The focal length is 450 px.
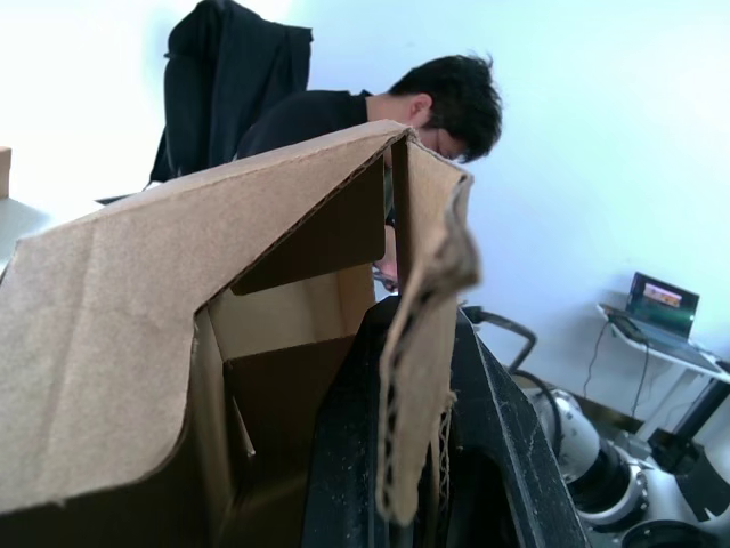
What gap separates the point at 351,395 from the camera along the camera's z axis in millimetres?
69

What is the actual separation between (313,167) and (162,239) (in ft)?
0.076

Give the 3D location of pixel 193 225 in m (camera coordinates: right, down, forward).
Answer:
(-0.024, -0.006, 0.063)

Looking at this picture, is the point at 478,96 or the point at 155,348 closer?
the point at 155,348

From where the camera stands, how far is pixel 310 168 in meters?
0.064

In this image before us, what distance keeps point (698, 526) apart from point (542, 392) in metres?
0.147

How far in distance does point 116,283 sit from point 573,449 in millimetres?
348

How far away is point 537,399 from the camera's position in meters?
0.329

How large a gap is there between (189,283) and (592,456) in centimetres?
35.8

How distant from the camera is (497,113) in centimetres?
95.0

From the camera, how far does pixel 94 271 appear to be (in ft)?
0.206

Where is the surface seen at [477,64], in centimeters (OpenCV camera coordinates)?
(23.5, -43.2, 94.3)

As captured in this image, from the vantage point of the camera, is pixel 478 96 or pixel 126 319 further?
pixel 478 96

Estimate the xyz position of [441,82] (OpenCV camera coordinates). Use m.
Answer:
(0.159, -0.391, 0.937)

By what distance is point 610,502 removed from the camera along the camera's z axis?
1.117 ft

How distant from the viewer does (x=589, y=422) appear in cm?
34.2

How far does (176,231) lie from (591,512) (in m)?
0.400

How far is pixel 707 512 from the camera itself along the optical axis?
329 millimetres

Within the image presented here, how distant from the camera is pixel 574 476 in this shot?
0.337 meters

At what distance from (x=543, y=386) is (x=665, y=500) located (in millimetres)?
133

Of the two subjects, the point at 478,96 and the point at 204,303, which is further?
the point at 478,96
